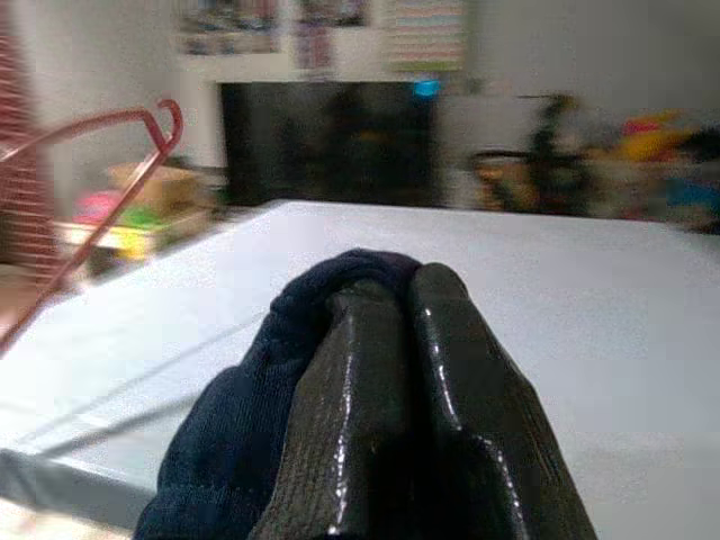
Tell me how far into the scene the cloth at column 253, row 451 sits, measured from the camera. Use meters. Somewhere near 0.088 m.
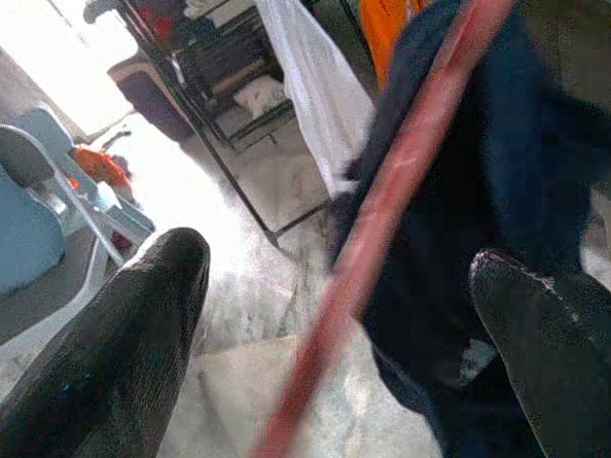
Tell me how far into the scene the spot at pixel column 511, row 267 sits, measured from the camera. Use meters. Somewhere near 0.083 m.
